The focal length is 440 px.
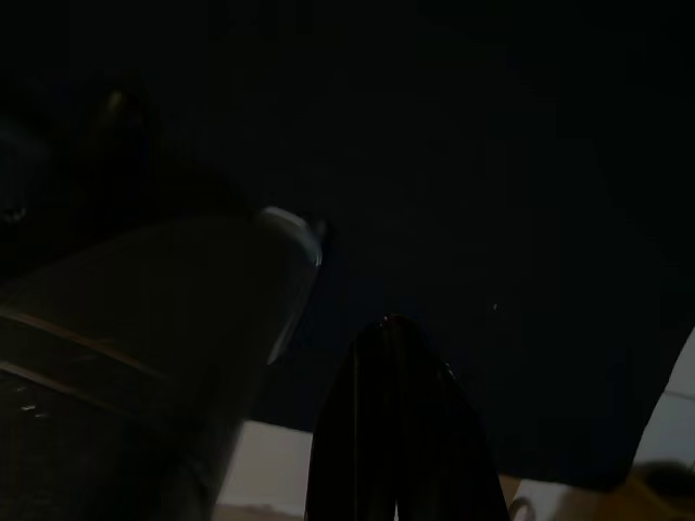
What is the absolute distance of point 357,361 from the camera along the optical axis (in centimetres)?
8.7

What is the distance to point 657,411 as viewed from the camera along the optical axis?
75.8 cm

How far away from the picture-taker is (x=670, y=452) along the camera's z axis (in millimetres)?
782

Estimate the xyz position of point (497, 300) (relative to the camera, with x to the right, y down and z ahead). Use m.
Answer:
(0.231, 0.072, 0.676)

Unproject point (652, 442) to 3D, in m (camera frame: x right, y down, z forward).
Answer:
(0.540, 0.337, 0.775)

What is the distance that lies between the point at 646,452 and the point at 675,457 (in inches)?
2.19

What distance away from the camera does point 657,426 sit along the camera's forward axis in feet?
2.515

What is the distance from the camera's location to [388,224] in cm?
64.2

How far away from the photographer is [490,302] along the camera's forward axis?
67.6 centimetres

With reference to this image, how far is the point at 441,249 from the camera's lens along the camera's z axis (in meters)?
0.655

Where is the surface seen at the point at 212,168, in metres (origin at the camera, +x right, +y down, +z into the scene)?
(-0.192, -0.120, 0.622)

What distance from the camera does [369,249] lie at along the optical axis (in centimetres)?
64.4

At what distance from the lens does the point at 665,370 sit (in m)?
0.741
